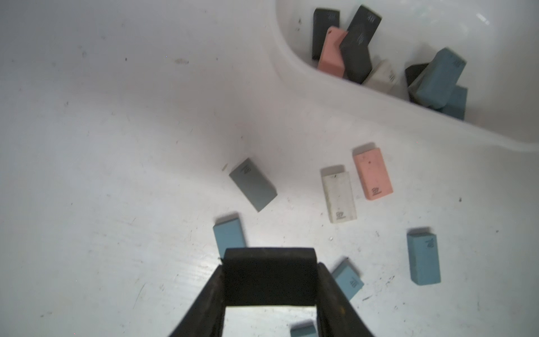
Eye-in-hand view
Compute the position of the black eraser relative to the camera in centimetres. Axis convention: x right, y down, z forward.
(0.1, 4.6, 8.4)
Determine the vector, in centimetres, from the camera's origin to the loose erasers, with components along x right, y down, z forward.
(7.0, 2.7, 18.3)
